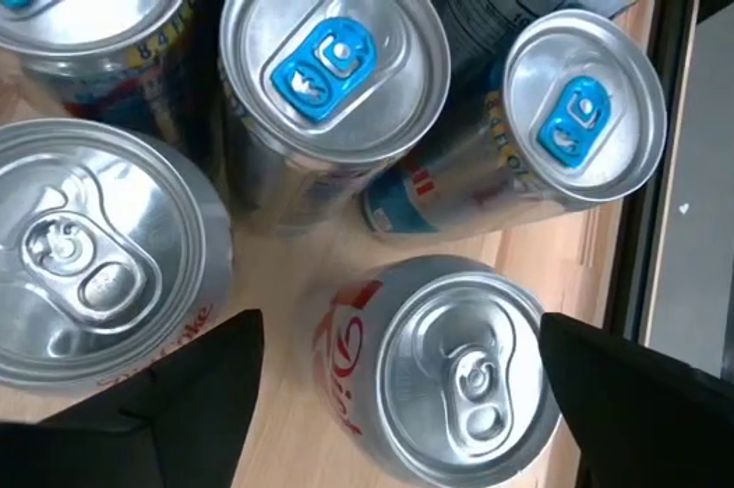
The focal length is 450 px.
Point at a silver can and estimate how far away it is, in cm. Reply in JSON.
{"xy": [74, 227], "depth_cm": 9.1}
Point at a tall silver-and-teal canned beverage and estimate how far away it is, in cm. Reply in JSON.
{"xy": [543, 145], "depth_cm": 11.5}
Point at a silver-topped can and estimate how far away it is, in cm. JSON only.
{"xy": [105, 60], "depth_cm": 8.9}
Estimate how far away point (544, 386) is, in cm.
11.9
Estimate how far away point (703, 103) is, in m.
1.57
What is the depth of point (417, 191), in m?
0.17
